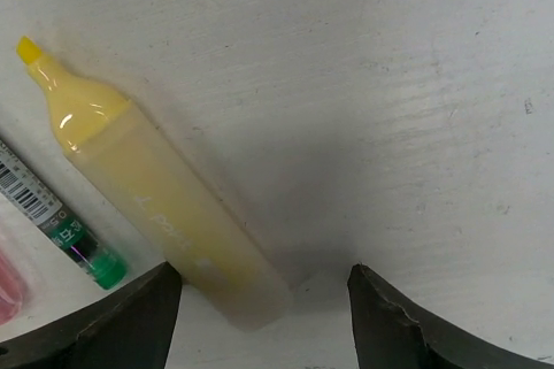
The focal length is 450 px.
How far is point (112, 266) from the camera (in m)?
0.142
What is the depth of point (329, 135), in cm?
12.8
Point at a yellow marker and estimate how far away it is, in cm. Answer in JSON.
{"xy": [107, 138], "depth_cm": 11.4}
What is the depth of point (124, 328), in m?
0.100
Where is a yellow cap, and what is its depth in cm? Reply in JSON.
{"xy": [28, 52], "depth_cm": 11.3}
